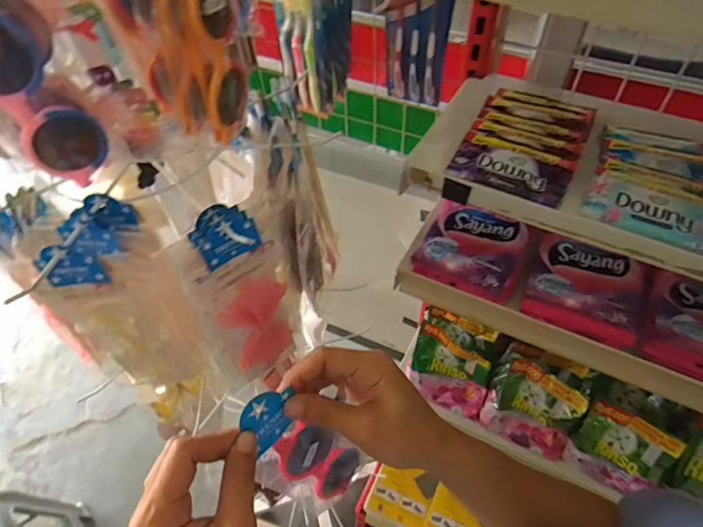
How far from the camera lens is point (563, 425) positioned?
0.724 meters

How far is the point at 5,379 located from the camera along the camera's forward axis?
5.585 feet

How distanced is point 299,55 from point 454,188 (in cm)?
32.9

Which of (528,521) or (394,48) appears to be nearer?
(528,521)

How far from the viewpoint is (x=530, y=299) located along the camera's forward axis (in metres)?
0.521

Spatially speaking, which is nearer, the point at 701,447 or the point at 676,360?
the point at 676,360

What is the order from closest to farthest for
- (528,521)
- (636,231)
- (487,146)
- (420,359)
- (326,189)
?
(528,521), (636,231), (487,146), (420,359), (326,189)

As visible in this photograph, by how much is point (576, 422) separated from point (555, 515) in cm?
41.5

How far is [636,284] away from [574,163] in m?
0.184

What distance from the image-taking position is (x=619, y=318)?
495mm

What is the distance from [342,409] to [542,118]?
0.386 m

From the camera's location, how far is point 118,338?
17.62 inches

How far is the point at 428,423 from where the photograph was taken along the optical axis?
0.320 meters

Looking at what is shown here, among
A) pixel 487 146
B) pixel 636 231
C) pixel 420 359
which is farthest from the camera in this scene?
pixel 420 359

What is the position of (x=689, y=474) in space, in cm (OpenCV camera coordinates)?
(52.4, 32.7, 69.8)

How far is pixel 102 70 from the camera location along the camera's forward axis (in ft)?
1.057

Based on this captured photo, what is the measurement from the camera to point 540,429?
0.753 m

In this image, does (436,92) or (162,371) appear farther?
(436,92)

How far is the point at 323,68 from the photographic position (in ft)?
2.176

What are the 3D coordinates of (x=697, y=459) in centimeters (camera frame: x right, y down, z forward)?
(52.9, 29.9, 68.8)

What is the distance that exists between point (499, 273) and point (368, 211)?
63.1 cm

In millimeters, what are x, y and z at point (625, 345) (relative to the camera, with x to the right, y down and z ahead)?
(295, 89, 487)

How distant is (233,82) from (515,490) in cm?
36.6
